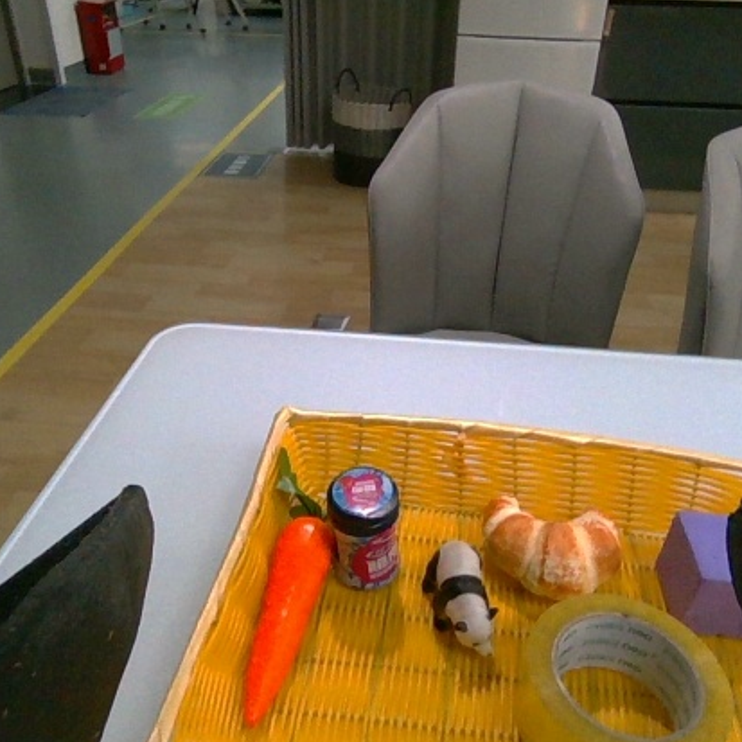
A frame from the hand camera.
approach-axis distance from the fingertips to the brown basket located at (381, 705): 19 centimeters
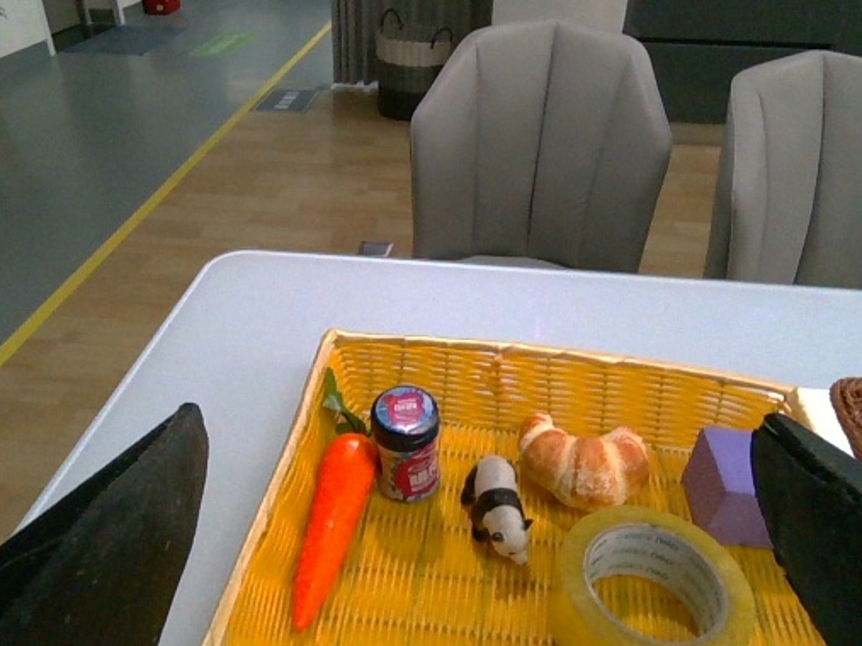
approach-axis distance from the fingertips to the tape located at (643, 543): 22 centimeters
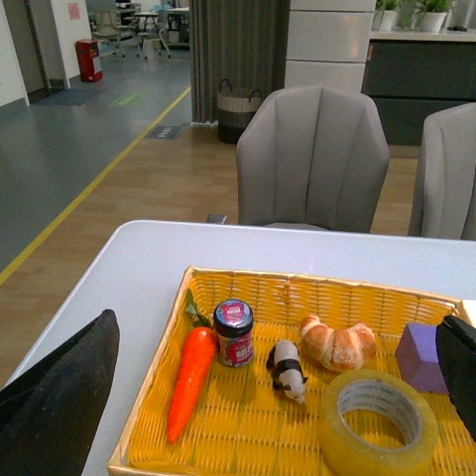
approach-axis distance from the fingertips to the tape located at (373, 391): 21 centimeters
